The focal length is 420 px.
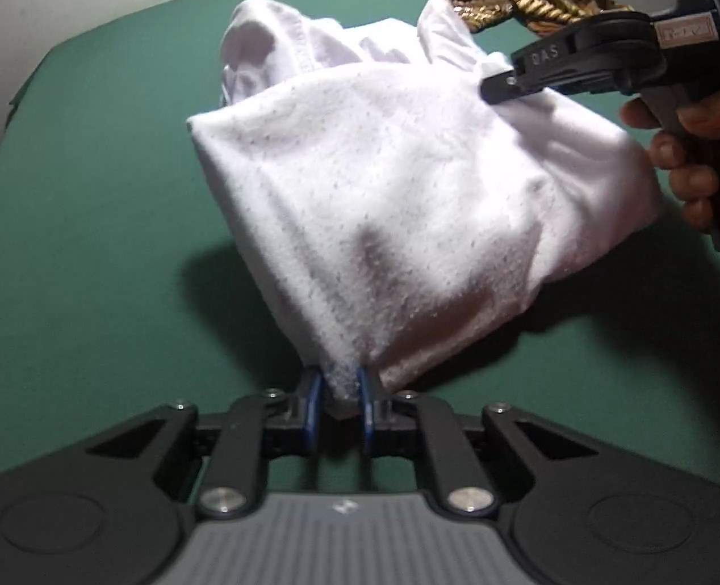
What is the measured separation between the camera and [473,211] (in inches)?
6.93

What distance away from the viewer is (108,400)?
7.34 inches

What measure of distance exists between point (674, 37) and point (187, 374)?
0.285 meters

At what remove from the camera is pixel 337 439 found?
18.1 cm

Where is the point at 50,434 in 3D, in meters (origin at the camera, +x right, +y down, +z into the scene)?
(-0.165, 0.078, 0.173)

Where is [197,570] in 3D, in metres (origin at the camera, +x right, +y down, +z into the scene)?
(-0.022, 0.038, 0.045)

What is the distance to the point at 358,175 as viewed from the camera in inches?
6.73

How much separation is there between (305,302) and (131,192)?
0.196 metres

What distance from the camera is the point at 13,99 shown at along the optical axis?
18.47 inches

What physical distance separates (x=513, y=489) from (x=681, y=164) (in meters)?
0.204

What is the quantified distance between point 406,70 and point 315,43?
0.067m

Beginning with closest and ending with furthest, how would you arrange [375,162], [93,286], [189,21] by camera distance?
[375,162] → [93,286] → [189,21]

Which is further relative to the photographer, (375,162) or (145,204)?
(145,204)

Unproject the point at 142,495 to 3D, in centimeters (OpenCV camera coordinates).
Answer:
(-3.5, 3.4, 5.7)

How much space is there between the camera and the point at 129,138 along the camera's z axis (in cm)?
30.0

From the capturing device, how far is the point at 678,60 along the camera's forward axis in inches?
5.14

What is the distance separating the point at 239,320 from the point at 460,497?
0.172 m

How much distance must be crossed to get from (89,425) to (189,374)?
6.4cm

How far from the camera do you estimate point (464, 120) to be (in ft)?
0.642

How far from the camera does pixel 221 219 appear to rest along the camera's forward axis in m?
0.252

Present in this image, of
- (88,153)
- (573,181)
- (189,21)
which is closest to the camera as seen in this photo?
(573,181)

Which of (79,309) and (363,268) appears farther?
(79,309)
